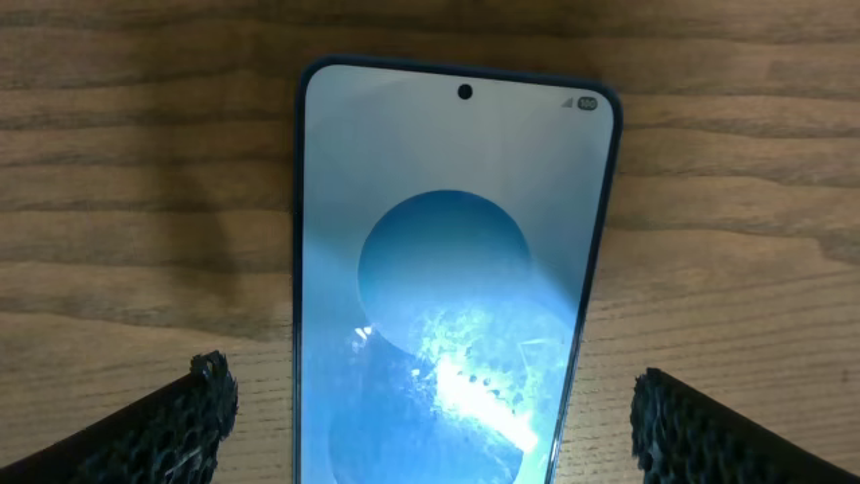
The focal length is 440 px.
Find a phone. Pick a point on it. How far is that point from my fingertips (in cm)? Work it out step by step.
Where the fingertips would meet: at (429, 397), depth ≈ 9.5 cm
Phone: at (454, 156), depth ≈ 10.2 cm
Ahead = object depth − fingertip depth = 10.2 − 9.5 = 0.7 cm
Right of the fingertips ≈ 0.6 cm
Down from the fingertips ≈ -5.4 cm
Distance = √(ahead² + right² + down²) = √(0.7² + 0.6² + (-5.4)²) = 5.5 cm
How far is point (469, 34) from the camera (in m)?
0.103
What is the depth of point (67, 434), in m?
0.124
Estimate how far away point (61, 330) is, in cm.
11.6
